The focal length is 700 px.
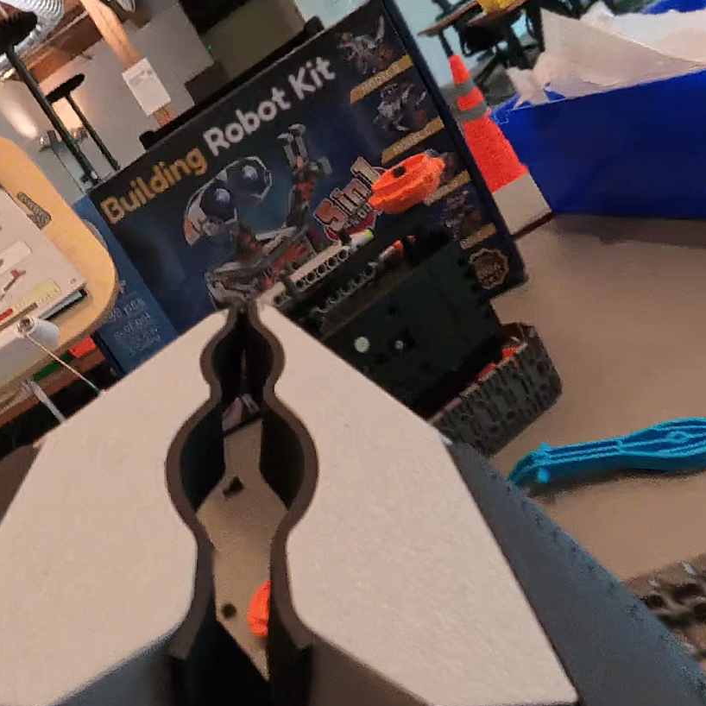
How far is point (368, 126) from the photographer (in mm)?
511

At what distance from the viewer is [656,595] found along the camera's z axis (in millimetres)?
254

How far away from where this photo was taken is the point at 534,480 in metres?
0.34

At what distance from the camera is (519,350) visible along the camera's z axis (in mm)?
381

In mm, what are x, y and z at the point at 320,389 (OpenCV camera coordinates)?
(-6, 6, 107)

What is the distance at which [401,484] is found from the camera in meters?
0.09

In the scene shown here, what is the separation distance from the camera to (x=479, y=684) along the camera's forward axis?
0.218 ft

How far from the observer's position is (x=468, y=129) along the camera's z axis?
3.13m

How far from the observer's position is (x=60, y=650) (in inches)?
2.49

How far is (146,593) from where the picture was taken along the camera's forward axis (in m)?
0.07
